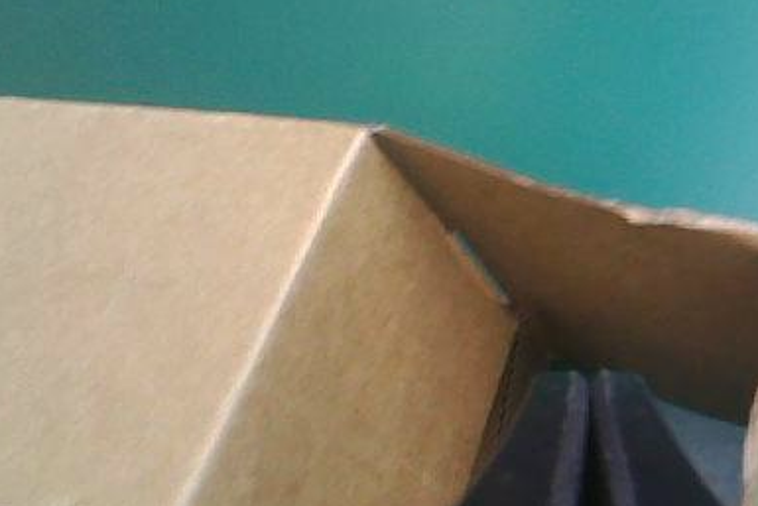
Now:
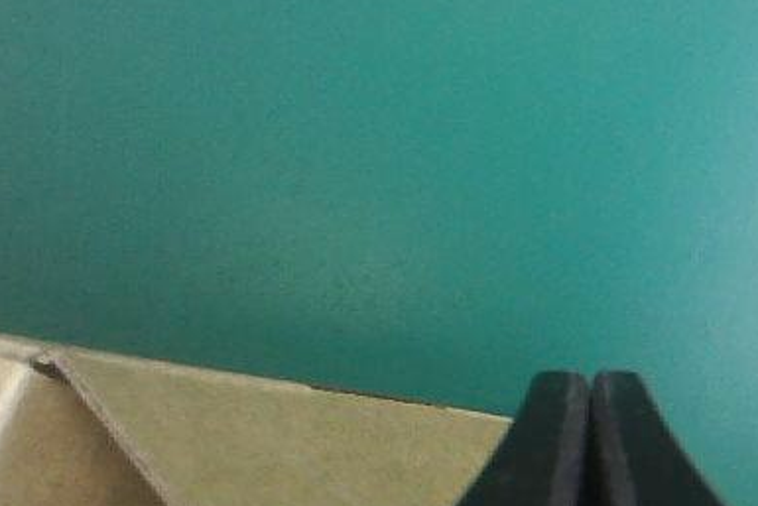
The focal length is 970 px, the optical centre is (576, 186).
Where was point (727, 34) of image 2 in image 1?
[706, 84]
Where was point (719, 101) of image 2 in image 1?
[700, 129]
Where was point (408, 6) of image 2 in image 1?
[469, 56]
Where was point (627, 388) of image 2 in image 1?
on the gripper
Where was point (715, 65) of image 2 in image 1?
[698, 105]
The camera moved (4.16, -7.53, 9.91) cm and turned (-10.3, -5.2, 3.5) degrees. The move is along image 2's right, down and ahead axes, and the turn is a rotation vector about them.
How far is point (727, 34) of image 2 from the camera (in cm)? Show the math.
Same point in image 1: (706, 84)
Lens distortion: small
With the camera's turn undone = (706, 84) rotated by (10.3, 5.2, -3.5) degrees = (791, -112)
Disparity in y = -112 - 34 = -146 px
Pixels from centre = -112 - 186 = -298 px
Depth = (focal length * move down - pixels from centre * move ahead) / disparity = (970 * (-7.53) - (-298) * 9.91) / (-146) = (-7304.1 - (-2953.18)) / (-146) = -4350.92 / (-146) = 29.8 cm
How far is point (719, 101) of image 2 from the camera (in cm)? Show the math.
Same point in image 1: (700, 129)
Lens distortion: small
With the camera's turn undone = (700, 129) rotated by (10.3, 5.2, -3.5) degrees = (786, -63)
Disparity in y = -63 - 101 = -164 px
Pixels from centre = -63 - 186 = -249 px
Depth = (focal length * move down - pixels from centre * move ahead) / disparity = (970 * (-7.53) - (-249) * 9.91) / (-164) = (-7304.1 - (-2467.59)) / (-164) = -4836.51 / (-164) = 29.5 cm
